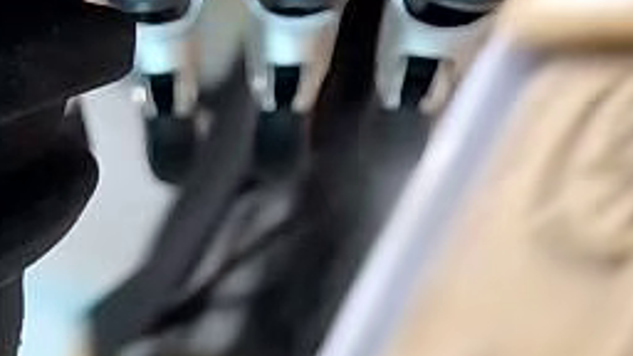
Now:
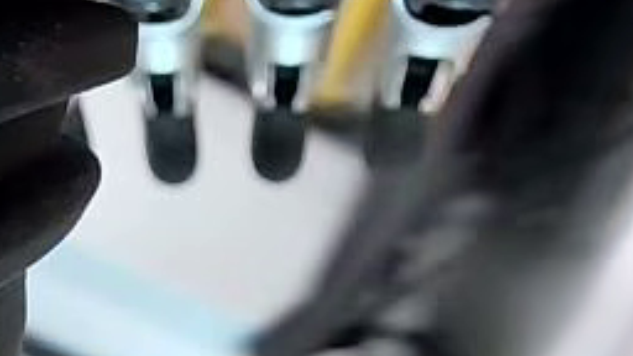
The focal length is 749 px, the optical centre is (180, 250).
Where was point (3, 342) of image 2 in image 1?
on the gripper
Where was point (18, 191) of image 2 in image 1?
on the gripper
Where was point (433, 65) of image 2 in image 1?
on the gripper
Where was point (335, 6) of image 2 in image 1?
on the gripper
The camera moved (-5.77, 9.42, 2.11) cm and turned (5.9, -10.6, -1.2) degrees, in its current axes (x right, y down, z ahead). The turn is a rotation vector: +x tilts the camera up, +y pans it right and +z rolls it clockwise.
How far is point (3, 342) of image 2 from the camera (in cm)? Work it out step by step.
In image 1: it moves with the camera, so can't triangulate
Depth ~ 7.5 cm
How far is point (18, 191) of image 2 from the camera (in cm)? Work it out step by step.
In image 1: it moves with the camera, so can't triangulate
Depth ~ 6.5 cm
